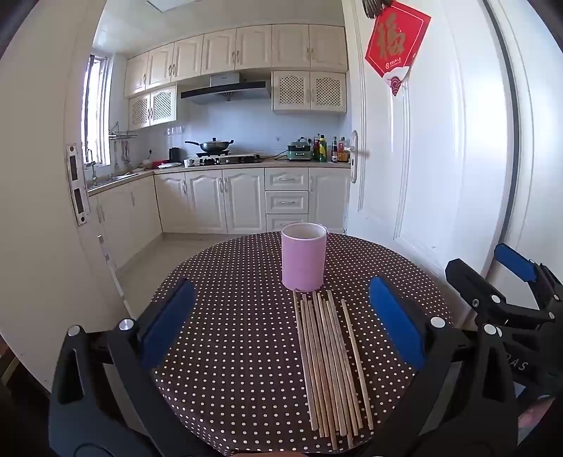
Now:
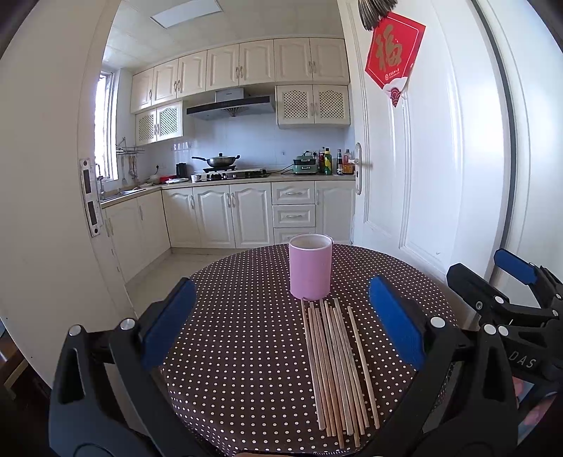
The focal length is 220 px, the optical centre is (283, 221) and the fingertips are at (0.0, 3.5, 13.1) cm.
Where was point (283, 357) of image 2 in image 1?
[274, 353]
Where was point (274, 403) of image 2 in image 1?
[265, 402]
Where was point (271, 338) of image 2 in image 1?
[262, 331]
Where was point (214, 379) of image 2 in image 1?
[204, 375]
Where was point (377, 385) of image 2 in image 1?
[371, 384]
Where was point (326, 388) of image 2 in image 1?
[319, 386]
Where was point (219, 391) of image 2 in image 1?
[209, 387]
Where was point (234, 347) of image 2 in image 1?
[224, 341]
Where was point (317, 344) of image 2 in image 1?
[310, 339]
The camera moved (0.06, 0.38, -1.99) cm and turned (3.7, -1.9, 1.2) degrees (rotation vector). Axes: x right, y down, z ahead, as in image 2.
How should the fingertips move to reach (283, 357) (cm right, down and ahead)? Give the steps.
Match in image 1: (274, 353)
Lens distortion: too large to triangulate
Depth ≈ 29.2 cm
Right of the camera ≈ -0.1 cm
Down from the camera ≈ 21.1 cm
From the fingertips = (right, down, depth) - fingertips = (-0.1, 21.1, 29.2) - (0.0, 3.5, 13.1) = (-0.1, 17.6, 16.1) cm
Is that point where the fingertips would close? no
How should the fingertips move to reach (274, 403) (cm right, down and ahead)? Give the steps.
Match in image 1: (265, 402)
Lens distortion: noticeable, but triangulation still works here
With the camera's turn undone = (265, 402) rotated by (-3.7, 1.9, -1.2) degrees = (276, 427)
Parallax in y = 427 - 403 = 24 px
Pixels from centre = 427 - 221 = 206 px
Depth = (focal length × move down - pixels from centre × move ahead) / parallax = (220 × 0.38 - 206 × (-1.99)) / 24 = (83.6 - (-409.94)) / 24 = 493.54 / 24 = 20.6 cm
Right of the camera ≈ -1.2 cm
Down from the camera ≈ 23.0 cm
From the fingertips = (right, down, depth) - fingertips = (-1.2, 23.0, 20.6) - (0.0, 3.5, 13.1) = (-1.2, 19.5, 7.5) cm
Is that point where the fingertips would close? no
